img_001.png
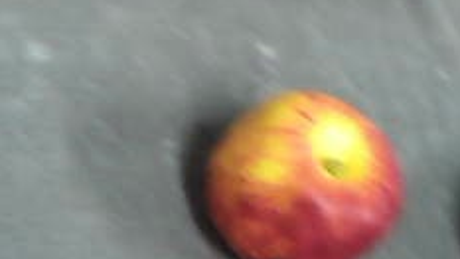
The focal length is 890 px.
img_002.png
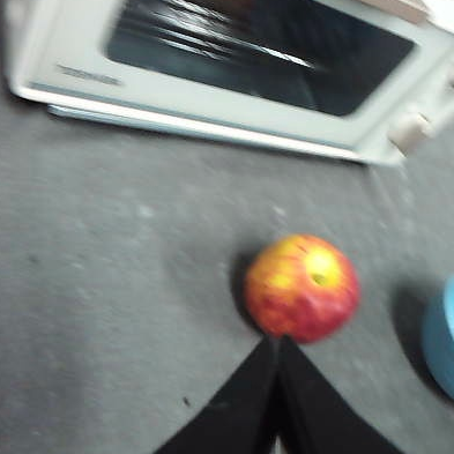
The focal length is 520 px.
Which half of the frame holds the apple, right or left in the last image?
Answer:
right
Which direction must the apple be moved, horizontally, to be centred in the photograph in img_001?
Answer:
left
